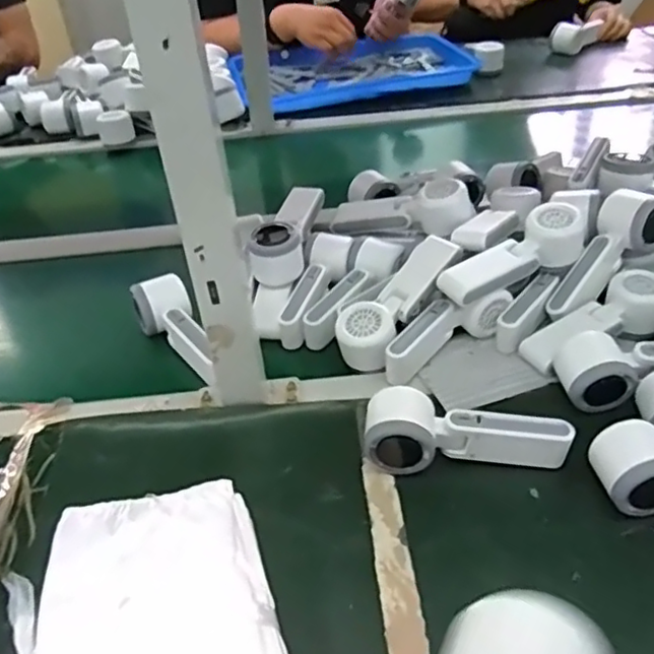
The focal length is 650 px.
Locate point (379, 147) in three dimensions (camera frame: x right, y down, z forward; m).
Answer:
(0.110, -0.376, 1.359)

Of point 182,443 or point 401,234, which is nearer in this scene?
point 182,443

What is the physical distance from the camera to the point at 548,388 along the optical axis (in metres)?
0.611

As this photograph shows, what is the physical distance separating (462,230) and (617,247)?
0.160m

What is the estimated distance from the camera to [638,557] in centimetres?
48.1

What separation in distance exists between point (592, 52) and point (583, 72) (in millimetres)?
102

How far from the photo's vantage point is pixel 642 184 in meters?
0.720

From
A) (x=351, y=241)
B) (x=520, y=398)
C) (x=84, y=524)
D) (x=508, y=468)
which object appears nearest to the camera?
(x=84, y=524)

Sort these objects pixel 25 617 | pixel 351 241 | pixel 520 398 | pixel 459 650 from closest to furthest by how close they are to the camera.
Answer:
pixel 459 650 < pixel 25 617 < pixel 520 398 < pixel 351 241

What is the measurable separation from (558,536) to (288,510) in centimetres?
21.1

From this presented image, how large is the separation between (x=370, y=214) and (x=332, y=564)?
1.386 ft

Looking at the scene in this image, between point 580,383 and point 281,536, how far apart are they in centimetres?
28.6

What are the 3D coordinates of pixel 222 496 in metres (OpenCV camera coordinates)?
(-0.079, 0.128, 0.491)

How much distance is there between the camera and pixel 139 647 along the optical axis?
402 mm

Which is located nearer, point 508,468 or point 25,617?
point 25,617

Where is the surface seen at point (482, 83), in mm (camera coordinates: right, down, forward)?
(313, -489, 1301)

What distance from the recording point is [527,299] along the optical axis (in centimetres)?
66.5

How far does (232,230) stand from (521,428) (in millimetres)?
283

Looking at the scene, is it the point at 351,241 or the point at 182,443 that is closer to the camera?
the point at 182,443

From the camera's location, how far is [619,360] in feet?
1.883

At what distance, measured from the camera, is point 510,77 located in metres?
1.326

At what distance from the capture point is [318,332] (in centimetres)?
68.2

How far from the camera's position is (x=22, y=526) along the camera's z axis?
0.526 meters
